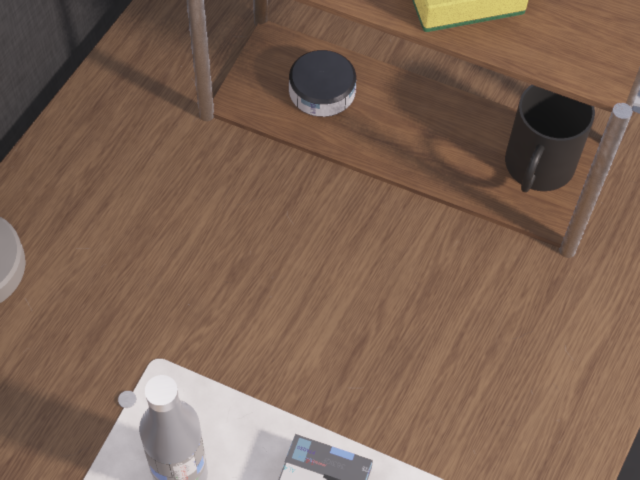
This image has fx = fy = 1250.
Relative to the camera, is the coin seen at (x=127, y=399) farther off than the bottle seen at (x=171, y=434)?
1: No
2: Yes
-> 2
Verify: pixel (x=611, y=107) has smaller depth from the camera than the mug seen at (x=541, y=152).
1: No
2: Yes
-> 2
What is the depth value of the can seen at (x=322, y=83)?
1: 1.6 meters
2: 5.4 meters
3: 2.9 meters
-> 1
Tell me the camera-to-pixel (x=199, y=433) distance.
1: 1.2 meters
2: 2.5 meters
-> 1
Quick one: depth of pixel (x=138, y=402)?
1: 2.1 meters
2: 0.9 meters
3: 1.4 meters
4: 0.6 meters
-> 3
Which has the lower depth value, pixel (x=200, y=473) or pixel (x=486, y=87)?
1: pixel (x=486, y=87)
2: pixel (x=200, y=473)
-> 2
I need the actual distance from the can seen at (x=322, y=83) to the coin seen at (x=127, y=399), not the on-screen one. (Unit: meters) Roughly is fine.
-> 0.5 meters
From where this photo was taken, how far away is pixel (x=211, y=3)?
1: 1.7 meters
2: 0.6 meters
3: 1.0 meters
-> 1
